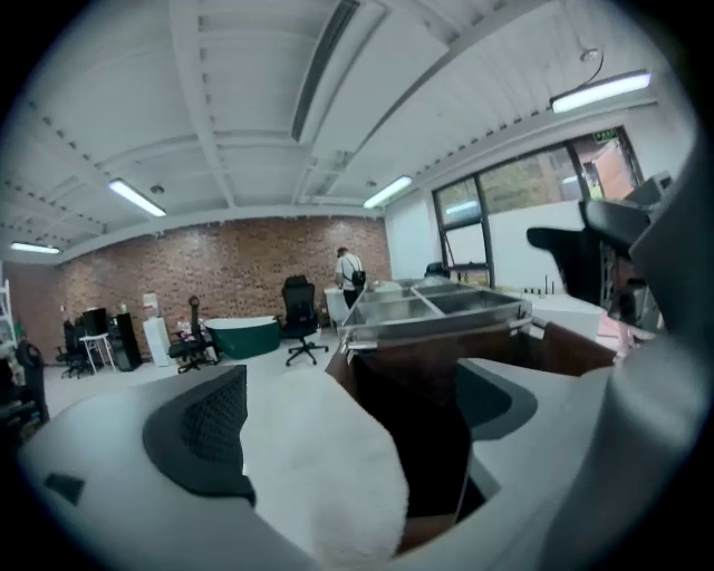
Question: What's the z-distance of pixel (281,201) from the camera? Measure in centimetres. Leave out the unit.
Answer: 309.7

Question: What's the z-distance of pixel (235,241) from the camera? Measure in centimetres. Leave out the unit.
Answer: 280.1

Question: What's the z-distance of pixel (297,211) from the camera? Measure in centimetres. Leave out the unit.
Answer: 329.4

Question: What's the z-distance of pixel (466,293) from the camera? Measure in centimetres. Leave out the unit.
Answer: 53.1

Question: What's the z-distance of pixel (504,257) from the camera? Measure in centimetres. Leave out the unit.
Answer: 228.4

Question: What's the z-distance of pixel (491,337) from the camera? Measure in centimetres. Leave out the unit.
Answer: 25.5

